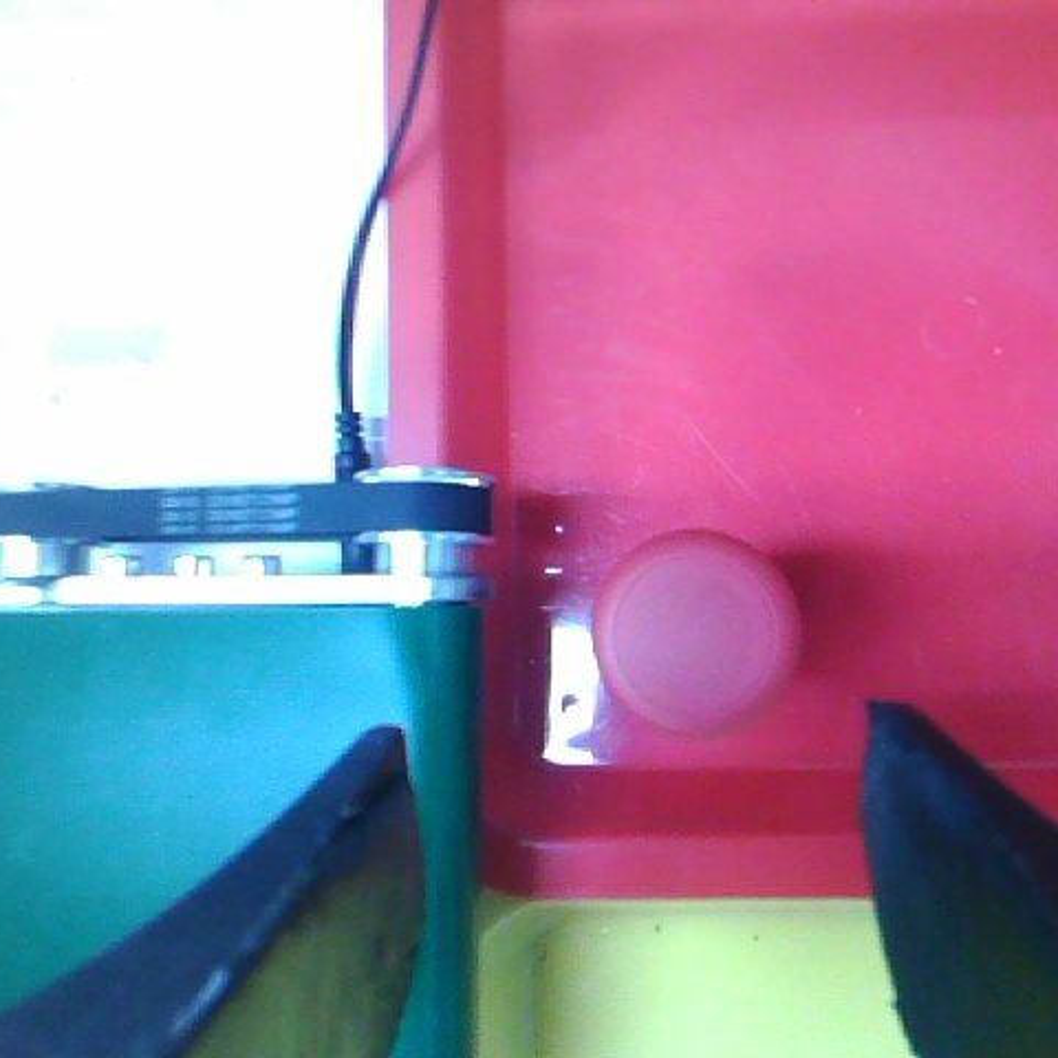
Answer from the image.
(1) camera to the yellow tray located at <679, 979> distance pls
Solution: 26.3 centimeters
(2) Tell me how wide the red button is.
Solution: 3.6 centimeters
(3) How far away from the viewer does the red button sit?
Solution: 19.4 centimeters
(4) Distance of the yellow tray located at <679, 979> relative to the red button located at <695, 631>?
Solution: 11.5 centimeters
(5) Depth reading at the red tray located at <988, 333>?
Solution: 27.3 centimeters
